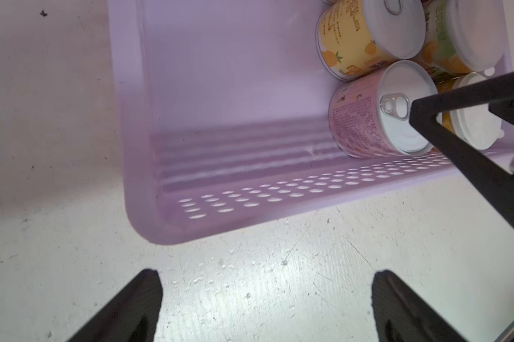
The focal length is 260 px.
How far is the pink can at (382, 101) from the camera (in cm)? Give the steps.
Real size ~ 6.9 cm
Edges: (381, 69), (384, 157)
Size in pixels = sqrt((384 - 381)**2 + (157 - 69)**2) = 88 px
Depth = focal length * real size / size in pixels = 260 * 6.9 / 88 = 20.4 cm
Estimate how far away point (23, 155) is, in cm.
15.8
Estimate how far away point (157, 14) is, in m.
0.20
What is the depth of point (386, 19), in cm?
21.3
